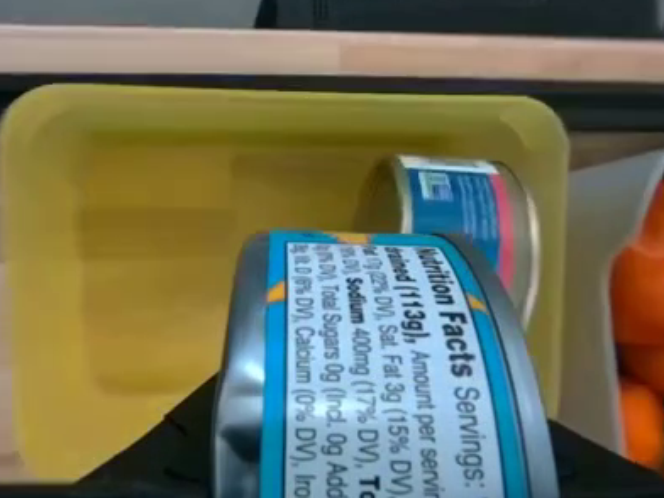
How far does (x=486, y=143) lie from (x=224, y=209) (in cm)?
11.0

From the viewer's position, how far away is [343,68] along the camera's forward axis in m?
0.247

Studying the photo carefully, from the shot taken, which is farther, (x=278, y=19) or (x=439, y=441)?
(x=278, y=19)

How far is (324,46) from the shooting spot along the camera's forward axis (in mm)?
245

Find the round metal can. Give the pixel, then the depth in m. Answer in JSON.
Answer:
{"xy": [393, 412], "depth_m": 0.061}

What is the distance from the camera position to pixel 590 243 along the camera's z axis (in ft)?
0.734

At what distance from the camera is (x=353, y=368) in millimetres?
64

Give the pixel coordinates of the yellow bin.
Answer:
(63,251)

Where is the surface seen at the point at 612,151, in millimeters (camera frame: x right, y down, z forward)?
(133, -46, 275)

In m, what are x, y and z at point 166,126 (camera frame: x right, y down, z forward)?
(-0.064, -0.047, 0.208)

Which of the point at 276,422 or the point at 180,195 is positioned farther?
the point at 180,195

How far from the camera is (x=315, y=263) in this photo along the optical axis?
7.7 centimetres

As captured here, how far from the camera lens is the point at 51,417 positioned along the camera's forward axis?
0.170m

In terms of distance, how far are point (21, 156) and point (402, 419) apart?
0.517 ft

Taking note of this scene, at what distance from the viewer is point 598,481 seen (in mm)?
60

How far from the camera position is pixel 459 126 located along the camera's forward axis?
0.210m

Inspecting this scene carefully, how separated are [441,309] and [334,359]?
1.7 cm

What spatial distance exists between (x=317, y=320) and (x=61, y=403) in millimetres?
150
